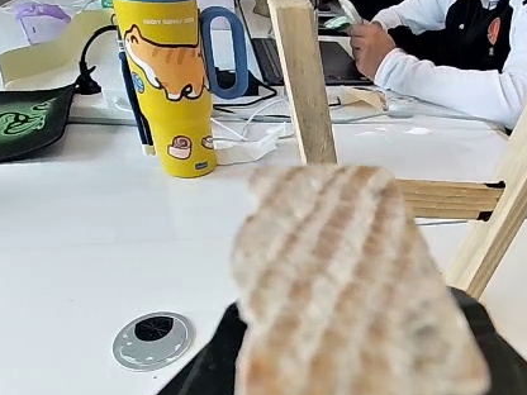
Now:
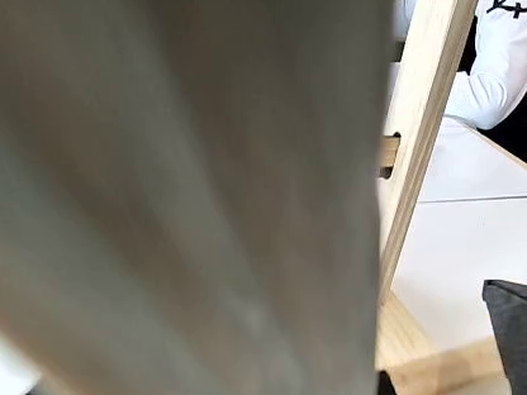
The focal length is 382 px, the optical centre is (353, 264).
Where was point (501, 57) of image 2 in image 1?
out of view
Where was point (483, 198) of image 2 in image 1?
hidden
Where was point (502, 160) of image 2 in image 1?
out of view
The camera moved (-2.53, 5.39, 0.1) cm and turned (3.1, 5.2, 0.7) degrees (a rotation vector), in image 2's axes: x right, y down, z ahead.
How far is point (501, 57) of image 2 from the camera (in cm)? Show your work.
In image 1: out of view, so can't triangulate
Depth by eye ≈ 76.0 cm
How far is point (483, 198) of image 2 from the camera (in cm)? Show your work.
In image 1: hidden, so can't triangulate
Depth by eye ≈ 51.2 cm
